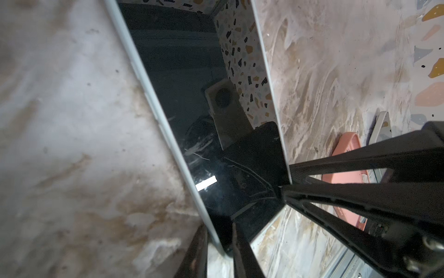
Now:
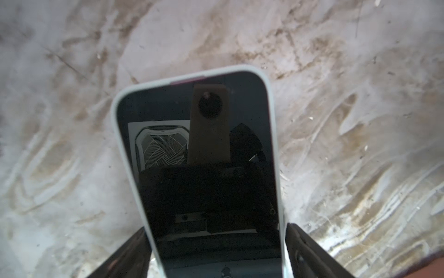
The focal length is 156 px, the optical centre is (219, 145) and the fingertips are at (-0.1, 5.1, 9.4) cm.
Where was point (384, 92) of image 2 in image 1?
[299, 20]
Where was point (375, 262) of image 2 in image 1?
[319, 148]
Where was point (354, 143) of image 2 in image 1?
[293, 57]
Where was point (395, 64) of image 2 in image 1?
[300, 1]
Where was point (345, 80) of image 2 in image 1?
[280, 7]
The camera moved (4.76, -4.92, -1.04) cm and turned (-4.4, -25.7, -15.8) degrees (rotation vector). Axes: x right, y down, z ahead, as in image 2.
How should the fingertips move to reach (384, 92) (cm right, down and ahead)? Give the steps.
In image 1: (299, 20)
Lens distortion: small
Without the rotation = (299, 20) rotated by (4.4, 25.7, 15.8) degrees = (510, -27)
Parallax in x = 510 - 384 = 126 px
Pixels from centre = 510 - 219 = 291 px
Depth = (focal length * move right - pixels from centre * move ahead) / parallax = (156 * 4.76 - 291 * (-1.04)) / 126 = (742.56 - (-302.64)) / 126 = 1045.2 / 126 = 8.3 cm
Right of the camera = (x - centre x) * depth / focal length = (384 - 219) * 8.3 / 156 = 8.8 cm
Down from the camera = (y - centre y) * depth / focal length = (92 - 145) * 8.3 / 156 = -2.8 cm
From the fingertips = (right, down, depth) - fingertips = (8.8, -2.8, 8.3) - (-0.1, 5.1, 9.4) = (8.9, -7.9, -1.1) cm
Between the fingers? no
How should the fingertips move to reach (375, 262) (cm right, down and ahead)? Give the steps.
In image 1: (319, 148)
Lens distortion: small
Without the rotation = (319, 148) rotated by (4.4, 25.7, 15.8) degrees = (462, 191)
Parallax in x = 462 - 375 = 87 px
Pixels from centre = 462 - 219 = 243 px
Depth = (focal length * move right - pixels from centre * move ahead) / parallax = (156 * 4.76 - 243 * (-1.04)) / 87 = (742.56 - (-252.72)) / 87 = 995.28 / 87 = 11.4 cm
Right of the camera: about 11.5 cm
Down from the camera: about 7.9 cm
From the fingertips = (right, down, depth) - fingertips = (11.5, 7.9, 11.4) - (-0.1, 5.1, 9.4) = (11.6, 2.8, 2.0) cm
Between the fingers? no
